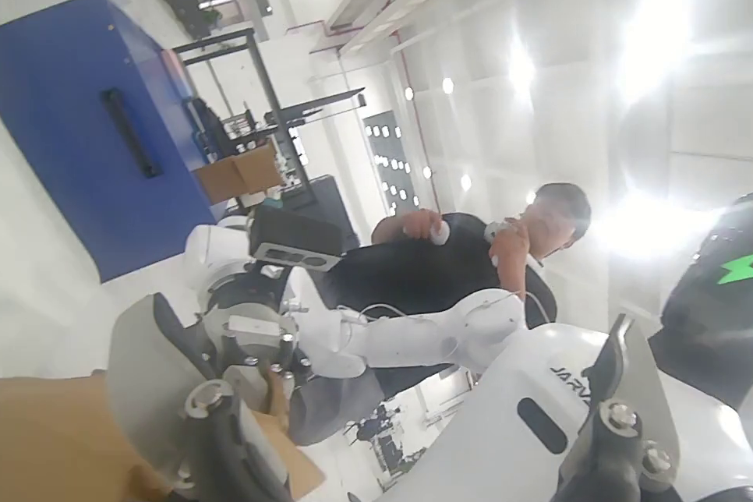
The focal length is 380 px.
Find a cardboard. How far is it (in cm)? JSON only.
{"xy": [253, 171], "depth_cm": 83.5}
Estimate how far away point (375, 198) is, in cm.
713.0
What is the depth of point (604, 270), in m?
5.57
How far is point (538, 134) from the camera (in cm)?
574.3
